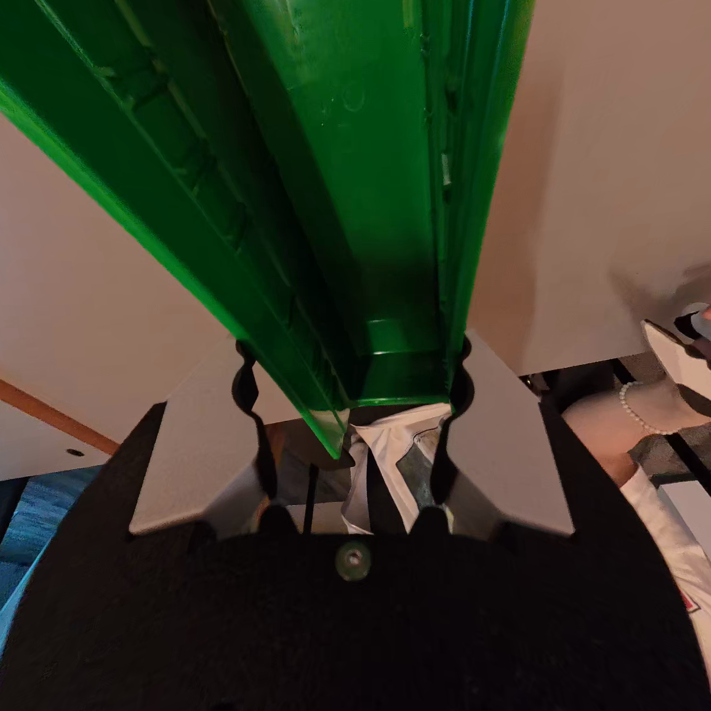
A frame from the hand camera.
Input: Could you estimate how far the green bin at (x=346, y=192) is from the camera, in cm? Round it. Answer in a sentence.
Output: Its depth is about 15 centimetres.
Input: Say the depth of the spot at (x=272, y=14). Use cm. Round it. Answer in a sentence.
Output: I'd say 11 centimetres.
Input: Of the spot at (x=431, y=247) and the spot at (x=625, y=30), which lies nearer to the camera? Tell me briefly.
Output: the spot at (x=431, y=247)
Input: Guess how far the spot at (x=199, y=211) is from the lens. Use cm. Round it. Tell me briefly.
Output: Approximately 10 centimetres.
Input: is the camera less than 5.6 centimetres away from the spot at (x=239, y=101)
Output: no
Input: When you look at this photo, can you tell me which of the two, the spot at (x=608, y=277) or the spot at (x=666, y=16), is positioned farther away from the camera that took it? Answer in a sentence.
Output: It would be the spot at (x=608, y=277).
